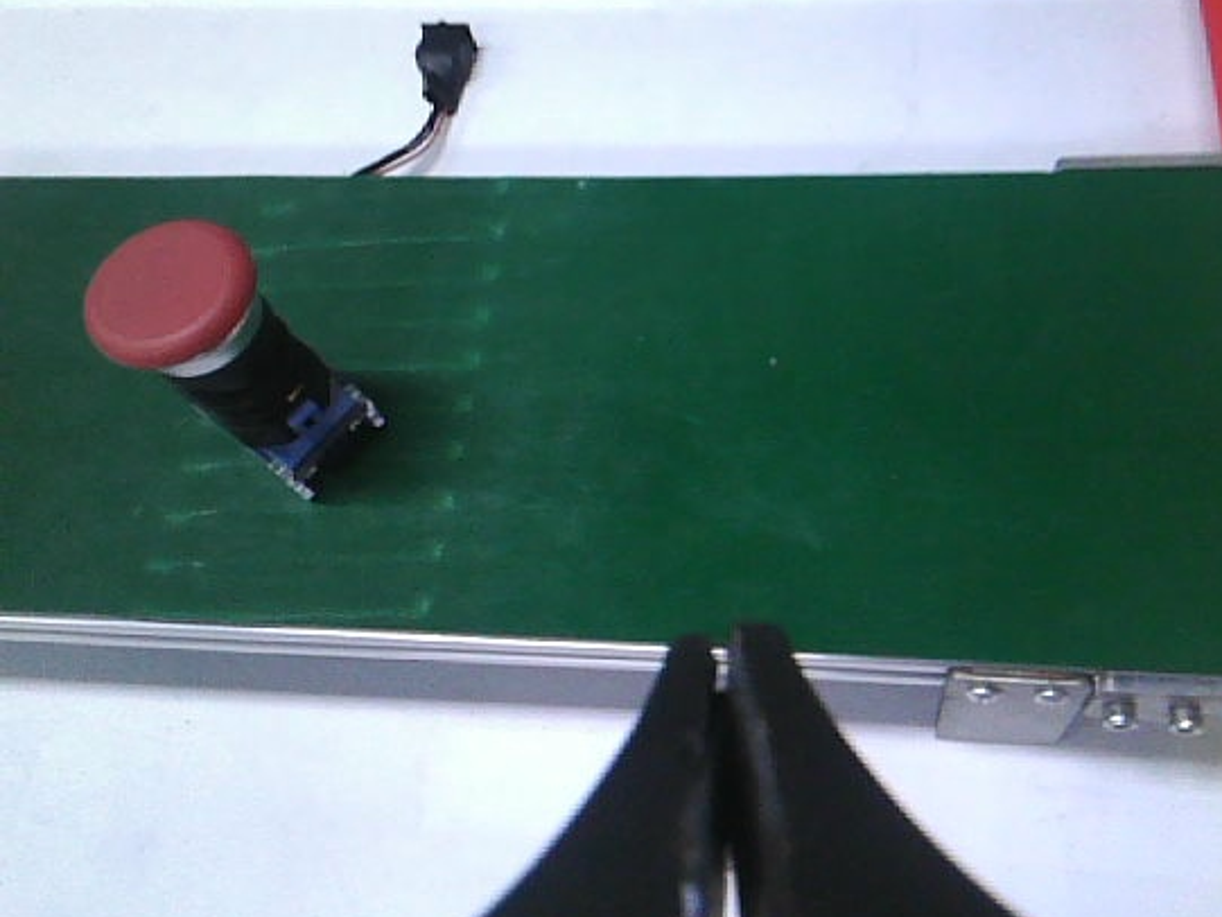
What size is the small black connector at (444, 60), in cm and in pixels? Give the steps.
Actual size ≈ 3.5 cm
Opposite edges: (431, 103), (455, 25)
Size in pixels = sqrt((455 - 431)^2 + (103 - 25)^2) = 82 px
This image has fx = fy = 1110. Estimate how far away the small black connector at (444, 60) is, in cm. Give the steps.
Depth = focal length * actual size / size in pixels = 1110 * 3.5 / 82 = 47.4 cm
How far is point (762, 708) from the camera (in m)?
0.096
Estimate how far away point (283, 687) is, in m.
0.342
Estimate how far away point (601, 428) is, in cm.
30.3
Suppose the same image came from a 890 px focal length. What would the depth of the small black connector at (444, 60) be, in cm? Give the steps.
Depth = focal length * actual size / size in pixels = 890 * 3.5 / 82 = 38.0 cm
